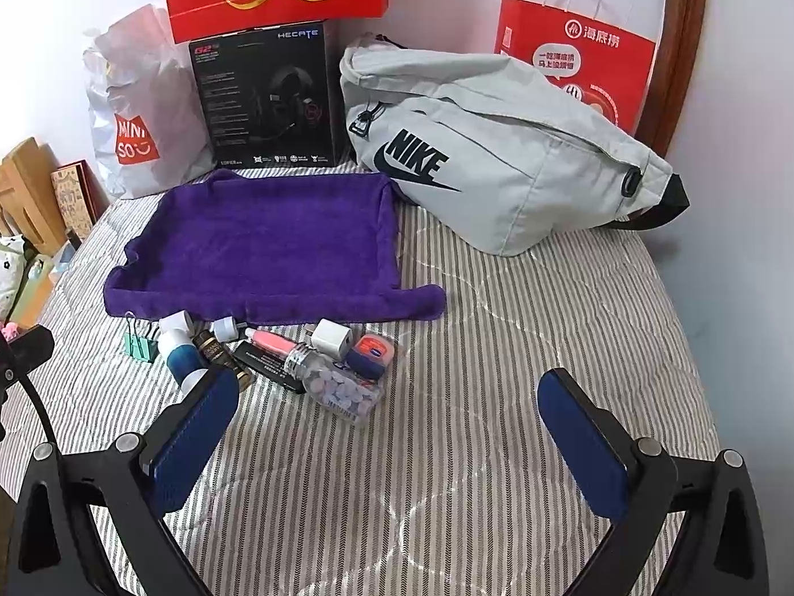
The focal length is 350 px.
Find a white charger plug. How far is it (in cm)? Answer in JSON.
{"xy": [332, 338], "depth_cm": 29.7}
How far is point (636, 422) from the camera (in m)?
0.25
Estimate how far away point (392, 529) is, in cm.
20.6
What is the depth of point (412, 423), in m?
0.27
